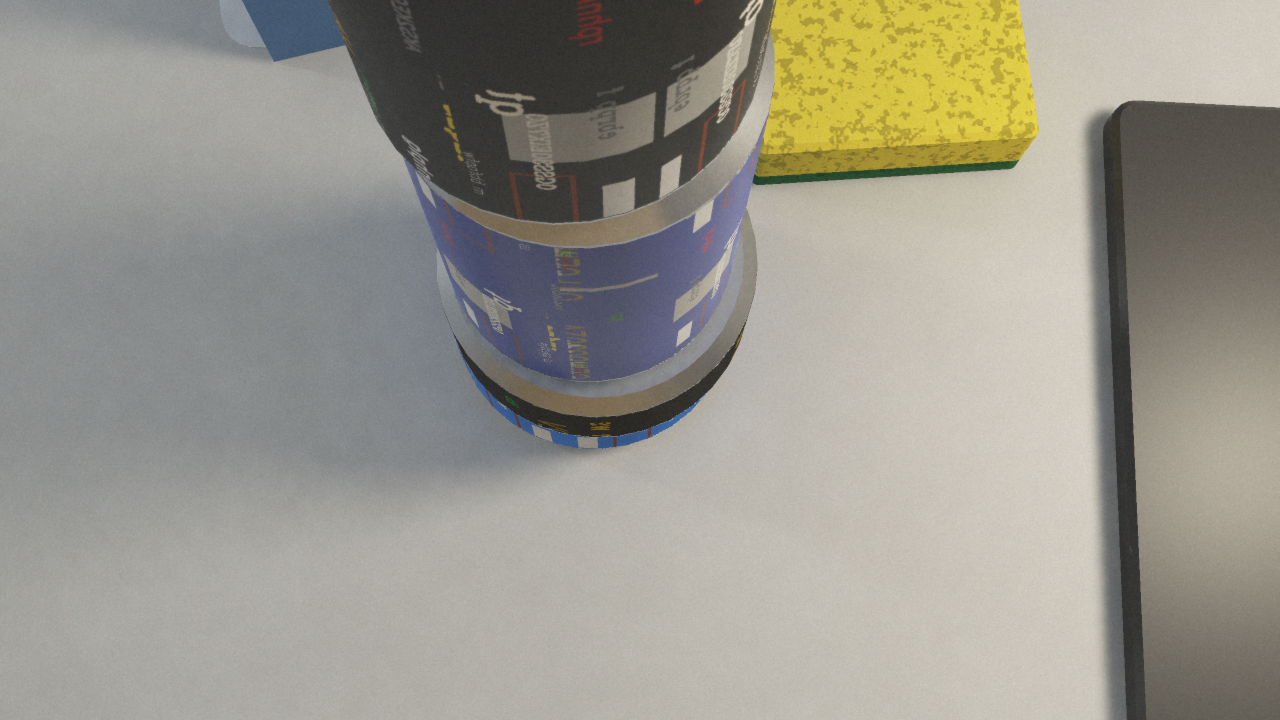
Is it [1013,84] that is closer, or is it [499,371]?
[499,371]

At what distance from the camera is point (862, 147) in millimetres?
418

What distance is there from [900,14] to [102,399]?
0.893ft

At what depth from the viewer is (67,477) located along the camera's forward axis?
1.362ft

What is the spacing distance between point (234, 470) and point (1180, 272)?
29.5cm

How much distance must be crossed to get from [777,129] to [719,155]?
0.172 m

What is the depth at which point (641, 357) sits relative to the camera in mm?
334

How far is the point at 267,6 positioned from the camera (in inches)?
16.48

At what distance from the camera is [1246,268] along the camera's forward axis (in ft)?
1.392

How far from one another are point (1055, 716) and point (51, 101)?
1.200ft

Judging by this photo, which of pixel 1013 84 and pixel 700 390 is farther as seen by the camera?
pixel 1013 84

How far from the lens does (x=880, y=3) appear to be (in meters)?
0.428

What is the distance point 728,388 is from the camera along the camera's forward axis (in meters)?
0.425

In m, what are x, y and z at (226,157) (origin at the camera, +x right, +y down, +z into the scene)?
(-0.132, -0.065, 0.442)

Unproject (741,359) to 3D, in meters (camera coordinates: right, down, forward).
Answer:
(0.031, 0.000, 0.427)

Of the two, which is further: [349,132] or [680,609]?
[349,132]

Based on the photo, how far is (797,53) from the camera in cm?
42.4
